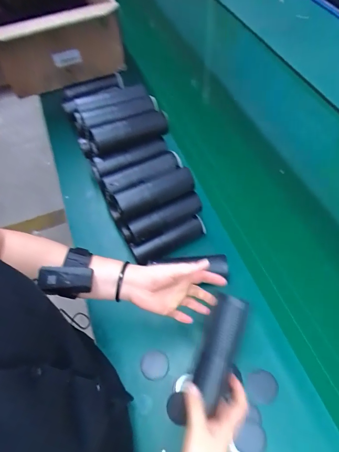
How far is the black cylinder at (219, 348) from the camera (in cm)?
44.7
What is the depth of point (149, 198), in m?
0.61
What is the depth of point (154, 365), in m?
0.57
